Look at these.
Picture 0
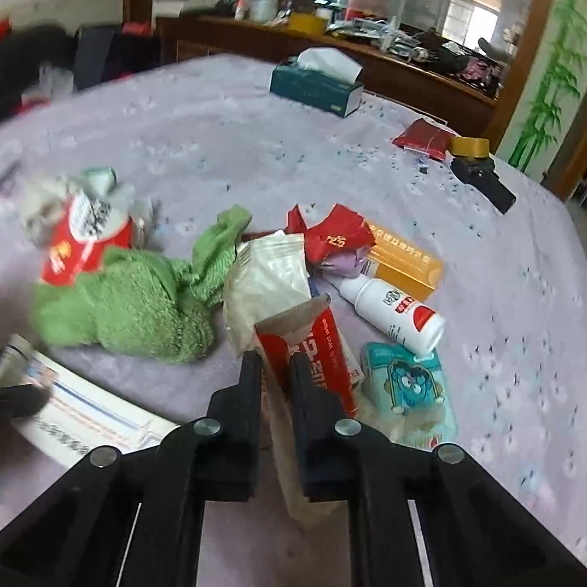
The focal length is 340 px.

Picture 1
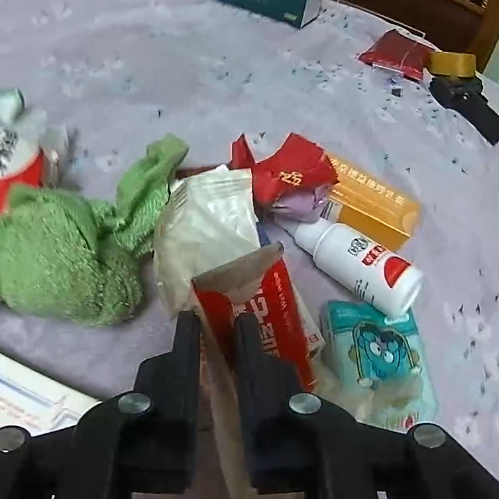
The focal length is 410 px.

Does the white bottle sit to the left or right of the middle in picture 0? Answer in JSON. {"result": "right"}
